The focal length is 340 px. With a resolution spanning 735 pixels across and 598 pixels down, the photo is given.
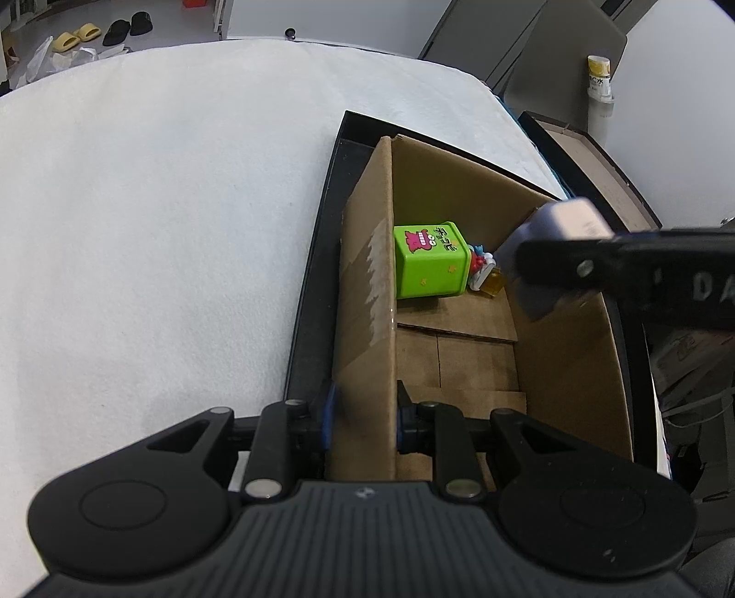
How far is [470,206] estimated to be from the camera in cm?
22.4

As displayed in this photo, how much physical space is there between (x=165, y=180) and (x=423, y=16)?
1.58m

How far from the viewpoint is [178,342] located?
0.622 ft

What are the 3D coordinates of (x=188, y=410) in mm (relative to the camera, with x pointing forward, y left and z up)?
(175, 103, -61)

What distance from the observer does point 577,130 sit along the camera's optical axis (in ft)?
2.34

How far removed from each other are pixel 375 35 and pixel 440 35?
308mm

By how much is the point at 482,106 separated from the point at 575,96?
0.47m

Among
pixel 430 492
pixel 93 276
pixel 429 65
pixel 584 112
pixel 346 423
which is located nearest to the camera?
pixel 430 492

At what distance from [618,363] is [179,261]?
290 mm

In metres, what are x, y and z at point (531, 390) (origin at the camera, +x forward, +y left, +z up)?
(0.230, -0.125, -0.064)

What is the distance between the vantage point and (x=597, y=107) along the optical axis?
25.83 inches

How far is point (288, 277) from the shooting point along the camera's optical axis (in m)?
0.23

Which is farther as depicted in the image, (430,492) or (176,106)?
(176,106)

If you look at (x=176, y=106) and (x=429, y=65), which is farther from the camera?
(x=429, y=65)

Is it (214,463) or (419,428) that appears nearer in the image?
(214,463)

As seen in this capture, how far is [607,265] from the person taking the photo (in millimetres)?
87

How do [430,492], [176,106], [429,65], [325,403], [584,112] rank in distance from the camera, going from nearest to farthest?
[430,492] < [325,403] < [176,106] < [429,65] < [584,112]

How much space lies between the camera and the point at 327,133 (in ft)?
1.04

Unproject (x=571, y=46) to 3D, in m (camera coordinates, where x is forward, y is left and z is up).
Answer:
(0.535, -0.507, 0.633)

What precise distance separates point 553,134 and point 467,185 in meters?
0.65

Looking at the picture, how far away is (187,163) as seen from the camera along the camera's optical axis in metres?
0.25

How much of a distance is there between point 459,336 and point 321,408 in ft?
0.55

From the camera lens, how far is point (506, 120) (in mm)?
477
